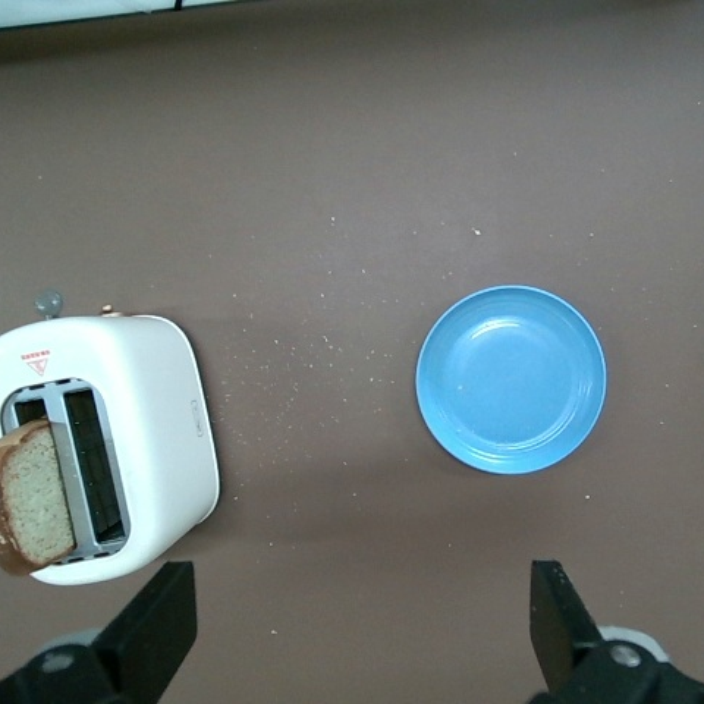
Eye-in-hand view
Input: how far r the fingers from the toaster seen at (x=113, y=380)
Report lengths in inches.
Output: 14.6 in
Input: My fingers vs the bread seen at (x=19, y=499): how far apart, left to right, in inches?
Output: left by 10.7 in
Input: Report the distance the bread seen at (x=19, y=499) lies ahead of the fingertips along the gripper's heading. Report lengths in inches.
Output: 9.6 in
